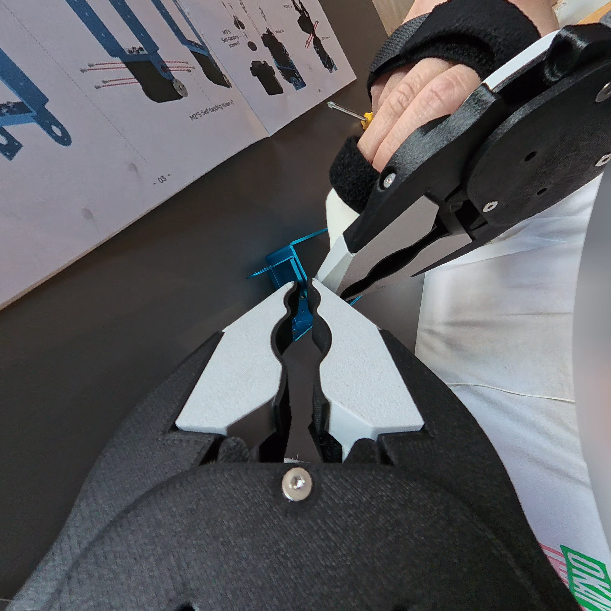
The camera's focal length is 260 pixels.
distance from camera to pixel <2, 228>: 88 millimetres
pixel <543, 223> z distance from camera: 265 millimetres
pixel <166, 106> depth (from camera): 127 millimetres
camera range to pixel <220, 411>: 68 millimetres
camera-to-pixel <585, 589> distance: 147 millimetres
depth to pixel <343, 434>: 70 millimetres
